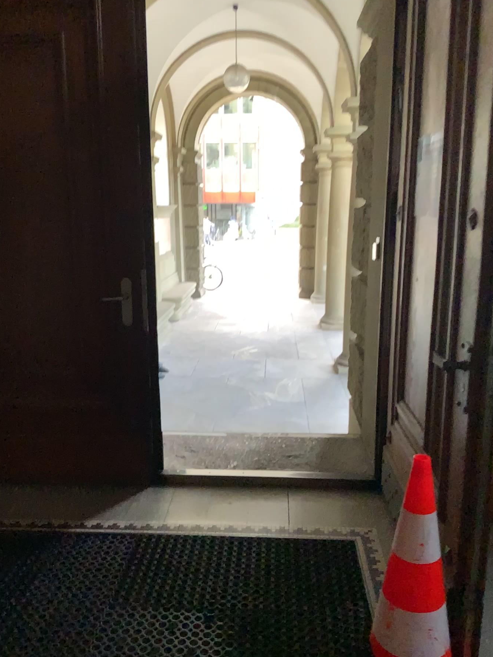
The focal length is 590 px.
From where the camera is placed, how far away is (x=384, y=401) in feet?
9.85

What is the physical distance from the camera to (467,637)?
181 centimetres

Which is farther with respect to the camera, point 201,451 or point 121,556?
point 201,451

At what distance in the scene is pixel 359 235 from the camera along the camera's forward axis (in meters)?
3.30

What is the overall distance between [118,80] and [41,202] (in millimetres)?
700

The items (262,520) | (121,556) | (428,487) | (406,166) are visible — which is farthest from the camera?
(262,520)

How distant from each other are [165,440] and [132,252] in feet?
4.44

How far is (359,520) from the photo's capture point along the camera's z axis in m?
2.81

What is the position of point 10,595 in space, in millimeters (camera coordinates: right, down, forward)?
(-913, 1035, 2271)

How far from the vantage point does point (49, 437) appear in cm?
316

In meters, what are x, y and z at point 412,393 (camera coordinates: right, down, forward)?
(0.66, 0.26, 2.37)

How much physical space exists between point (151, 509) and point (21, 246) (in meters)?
1.48

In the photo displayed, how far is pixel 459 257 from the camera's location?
5.90 feet

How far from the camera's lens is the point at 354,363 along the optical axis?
11.4ft

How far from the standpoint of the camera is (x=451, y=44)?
5.96ft

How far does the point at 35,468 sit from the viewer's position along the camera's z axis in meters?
3.19

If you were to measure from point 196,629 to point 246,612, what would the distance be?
0.66 ft

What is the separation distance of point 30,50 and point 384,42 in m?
1.71

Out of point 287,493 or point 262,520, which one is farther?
point 287,493

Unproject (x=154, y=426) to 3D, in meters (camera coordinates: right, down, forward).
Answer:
(-0.50, 0.53, 3.20)

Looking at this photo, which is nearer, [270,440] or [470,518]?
[470,518]

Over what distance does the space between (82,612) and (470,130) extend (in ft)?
6.89

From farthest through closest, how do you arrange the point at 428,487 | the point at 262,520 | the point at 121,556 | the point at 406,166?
the point at 262,520 > the point at 121,556 > the point at 406,166 > the point at 428,487
